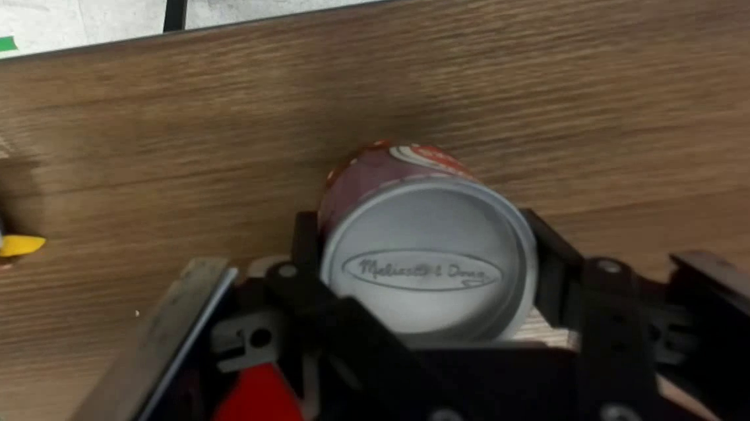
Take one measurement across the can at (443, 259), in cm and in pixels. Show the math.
Actual size ≈ 7.3 cm
Opposite edges: (330, 180), (525, 317)
Size in the image = √((525 - 330)² + (317 - 180)²) = 238 px
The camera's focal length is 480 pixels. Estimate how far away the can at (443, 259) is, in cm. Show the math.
Depth = focal length · actual size / size in the image = 480 · 7.3 / 238 = 14.7 cm
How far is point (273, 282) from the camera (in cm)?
11.6
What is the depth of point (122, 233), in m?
0.234
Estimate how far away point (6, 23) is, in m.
0.928
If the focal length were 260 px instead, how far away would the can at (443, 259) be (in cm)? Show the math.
Depth = focal length · actual size / size in the image = 260 · 7.3 / 238 = 8.0 cm
